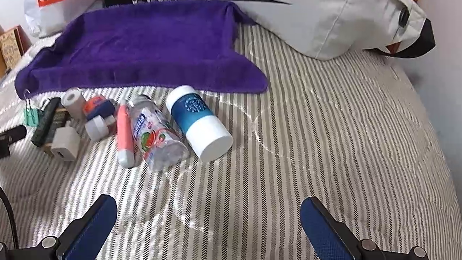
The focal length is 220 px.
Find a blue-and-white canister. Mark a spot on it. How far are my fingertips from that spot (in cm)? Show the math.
Where the fingertips would meet: pixel (210, 194), depth ≈ 12.9 cm
Blue-and-white canister: pixel (209, 139), depth ≈ 17.9 cm
Forward = object depth - fingertip depth = 17.9 - 12.9 = 5.0 cm
Right of the fingertips ≈ -0.1 cm
Down from the fingertips ≈ -3.3 cm
Distance = √(forward² + right² + down²) = √(5.0² + (-0.1)² + (-3.3)²) = 6.0 cm
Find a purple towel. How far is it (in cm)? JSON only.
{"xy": [168, 43], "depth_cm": 31.2}
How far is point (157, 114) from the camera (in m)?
0.193
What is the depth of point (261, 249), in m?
0.153
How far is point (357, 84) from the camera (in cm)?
26.6
